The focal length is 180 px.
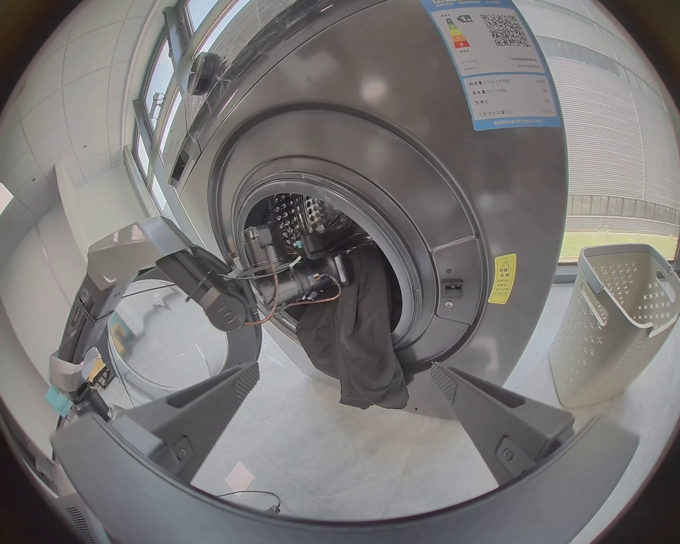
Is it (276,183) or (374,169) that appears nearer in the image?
(374,169)

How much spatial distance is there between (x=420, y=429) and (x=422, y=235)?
0.521m

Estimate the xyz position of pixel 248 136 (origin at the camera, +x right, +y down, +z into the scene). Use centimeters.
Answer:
(-10.0, -14.8, 15.9)

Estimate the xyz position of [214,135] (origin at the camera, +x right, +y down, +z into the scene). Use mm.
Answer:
(-159, -173, 170)

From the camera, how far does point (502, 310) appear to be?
0.142 meters

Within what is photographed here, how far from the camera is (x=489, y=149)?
0.278ft

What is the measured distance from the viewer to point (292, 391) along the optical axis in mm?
606

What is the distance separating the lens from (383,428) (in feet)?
1.345

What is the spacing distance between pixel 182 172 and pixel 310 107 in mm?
306

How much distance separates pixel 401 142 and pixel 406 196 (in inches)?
1.63

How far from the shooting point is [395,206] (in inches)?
5.84

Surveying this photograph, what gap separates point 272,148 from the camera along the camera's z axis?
161mm

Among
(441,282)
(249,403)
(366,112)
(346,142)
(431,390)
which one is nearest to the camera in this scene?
(366,112)

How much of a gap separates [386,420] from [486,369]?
376 mm

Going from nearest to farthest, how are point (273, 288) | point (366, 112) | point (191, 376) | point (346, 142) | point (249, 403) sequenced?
point (366, 112) → point (346, 142) → point (273, 288) → point (249, 403) → point (191, 376)

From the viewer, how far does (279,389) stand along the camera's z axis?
627 mm

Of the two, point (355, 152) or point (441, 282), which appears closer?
point (355, 152)

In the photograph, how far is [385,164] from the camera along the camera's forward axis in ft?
0.420

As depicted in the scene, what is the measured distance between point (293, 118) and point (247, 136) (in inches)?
2.67

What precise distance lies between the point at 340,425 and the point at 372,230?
57.5cm

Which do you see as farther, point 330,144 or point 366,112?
point 330,144

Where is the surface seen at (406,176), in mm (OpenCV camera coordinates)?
(50, -73, 127)

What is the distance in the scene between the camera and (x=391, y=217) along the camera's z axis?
0.515ft
